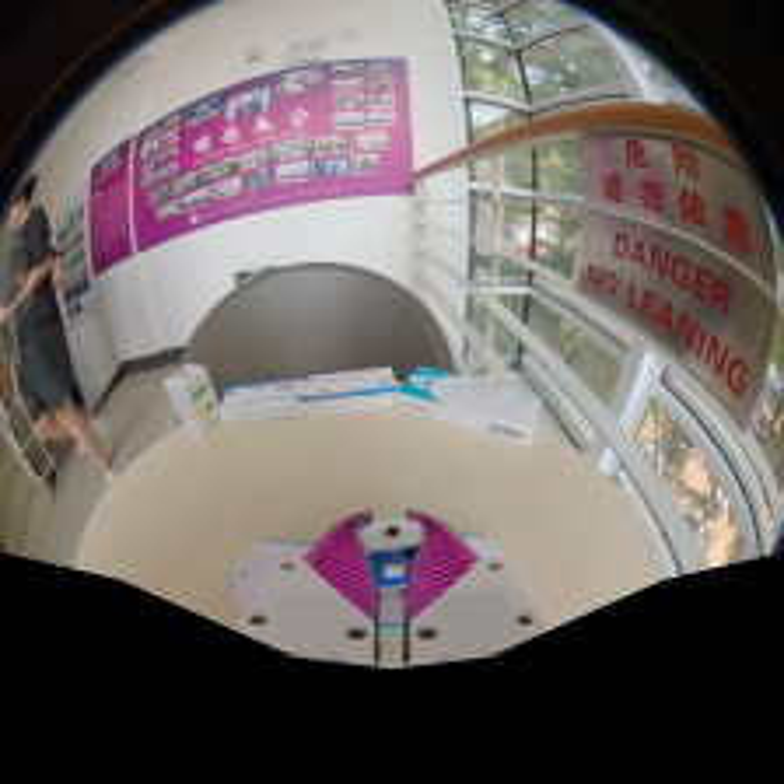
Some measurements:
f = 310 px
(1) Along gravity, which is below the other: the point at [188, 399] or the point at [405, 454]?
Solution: point at [405, 454]
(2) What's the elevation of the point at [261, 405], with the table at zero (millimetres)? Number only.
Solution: 15
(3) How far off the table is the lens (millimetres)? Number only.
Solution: 220
